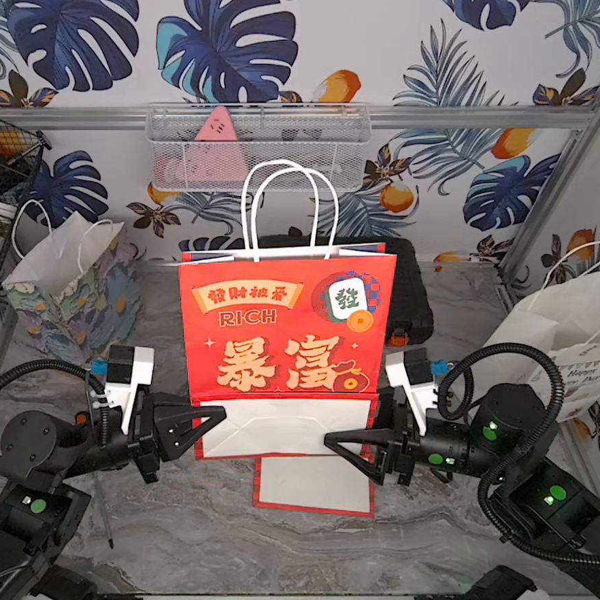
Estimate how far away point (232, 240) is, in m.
1.230
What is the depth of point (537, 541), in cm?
51.9
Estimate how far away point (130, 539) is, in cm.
84.7
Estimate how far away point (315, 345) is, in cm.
53.7
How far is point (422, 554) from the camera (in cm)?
83.5
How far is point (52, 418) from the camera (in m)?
0.499
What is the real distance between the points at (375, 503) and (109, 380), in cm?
57.6
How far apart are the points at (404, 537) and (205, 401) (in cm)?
50.3
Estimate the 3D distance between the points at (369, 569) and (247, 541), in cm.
20.1
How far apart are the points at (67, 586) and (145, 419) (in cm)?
30.5
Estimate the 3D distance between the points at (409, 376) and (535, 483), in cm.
17.0
